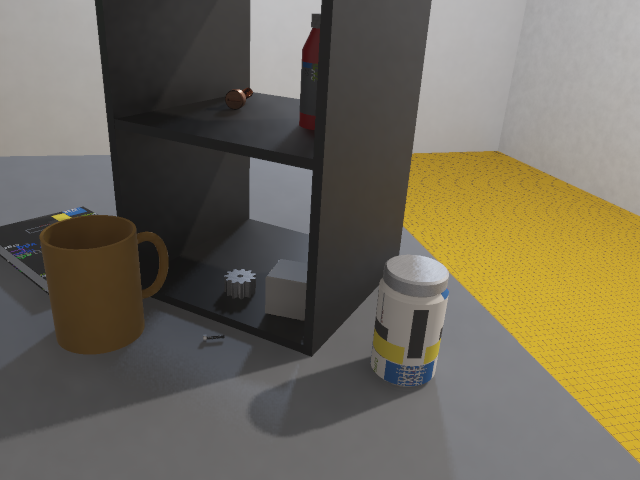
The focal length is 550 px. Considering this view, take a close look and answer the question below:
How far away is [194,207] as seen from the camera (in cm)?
72.1

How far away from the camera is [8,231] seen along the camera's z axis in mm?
735

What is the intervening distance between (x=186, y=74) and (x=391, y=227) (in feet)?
1.012

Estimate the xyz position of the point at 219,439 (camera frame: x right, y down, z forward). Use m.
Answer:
(-0.081, 0.161, 0.443)

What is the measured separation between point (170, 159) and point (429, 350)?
378 millimetres

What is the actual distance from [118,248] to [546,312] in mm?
2072

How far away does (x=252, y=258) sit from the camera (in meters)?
0.723

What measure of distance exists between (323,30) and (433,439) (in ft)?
1.128

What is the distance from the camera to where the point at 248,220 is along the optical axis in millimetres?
841

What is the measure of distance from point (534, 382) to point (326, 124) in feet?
1.051

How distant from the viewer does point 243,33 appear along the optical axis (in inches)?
28.56

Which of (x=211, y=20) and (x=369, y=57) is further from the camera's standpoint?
(x=211, y=20)

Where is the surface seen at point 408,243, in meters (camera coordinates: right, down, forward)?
(0.133, 0.005, 0.821)

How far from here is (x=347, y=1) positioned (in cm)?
43.7

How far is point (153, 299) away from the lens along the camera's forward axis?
2.080ft

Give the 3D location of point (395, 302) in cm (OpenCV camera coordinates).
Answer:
(6.6, 5.5, 48.0)

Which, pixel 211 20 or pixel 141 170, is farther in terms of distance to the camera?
pixel 211 20

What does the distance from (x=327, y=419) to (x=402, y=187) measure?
12.71 inches

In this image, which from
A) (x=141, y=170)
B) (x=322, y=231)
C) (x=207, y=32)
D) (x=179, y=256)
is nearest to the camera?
(x=322, y=231)

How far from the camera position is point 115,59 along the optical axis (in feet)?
1.810

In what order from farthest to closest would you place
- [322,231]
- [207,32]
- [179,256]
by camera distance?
[179,256]
[207,32]
[322,231]

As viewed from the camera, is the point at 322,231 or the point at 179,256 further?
the point at 179,256

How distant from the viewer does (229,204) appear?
791 millimetres
